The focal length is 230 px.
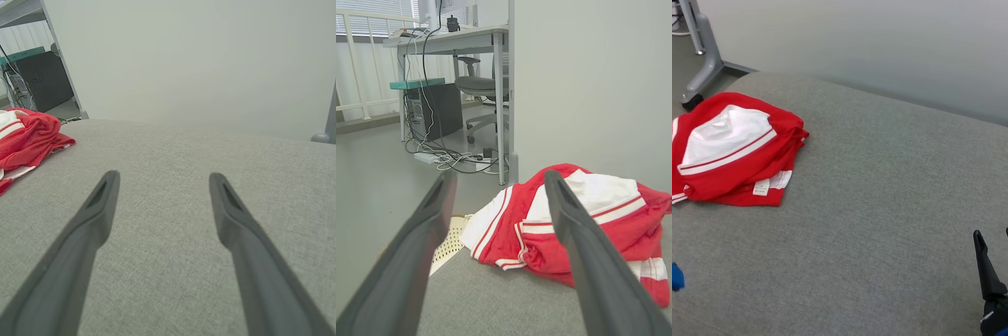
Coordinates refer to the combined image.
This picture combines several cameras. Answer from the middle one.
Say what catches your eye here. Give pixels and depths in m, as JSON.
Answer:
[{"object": "garment", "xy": [628, 224], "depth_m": 0.283}]

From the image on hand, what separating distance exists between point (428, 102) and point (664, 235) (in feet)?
6.01

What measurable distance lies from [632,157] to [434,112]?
5.307 ft

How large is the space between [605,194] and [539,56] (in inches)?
26.17

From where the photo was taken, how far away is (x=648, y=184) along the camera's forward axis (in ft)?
2.36

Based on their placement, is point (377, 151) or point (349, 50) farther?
point (349, 50)

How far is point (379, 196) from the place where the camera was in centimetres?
124.3

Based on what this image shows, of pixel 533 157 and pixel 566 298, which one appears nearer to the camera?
pixel 566 298

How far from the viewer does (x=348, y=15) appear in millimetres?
2017

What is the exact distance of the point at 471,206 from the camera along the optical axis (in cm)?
110.2

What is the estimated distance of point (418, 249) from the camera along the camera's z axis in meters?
0.07

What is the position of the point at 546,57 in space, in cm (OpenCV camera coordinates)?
(15.3, -38.8, 79.0)

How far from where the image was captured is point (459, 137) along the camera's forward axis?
79.79 inches

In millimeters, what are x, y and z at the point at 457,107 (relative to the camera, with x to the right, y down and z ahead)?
(-429, -567, 2136)

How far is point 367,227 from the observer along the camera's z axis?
39.86 inches

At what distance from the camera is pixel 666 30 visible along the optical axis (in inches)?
22.32

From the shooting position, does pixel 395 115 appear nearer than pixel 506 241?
No

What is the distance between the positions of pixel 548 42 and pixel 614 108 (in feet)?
1.05
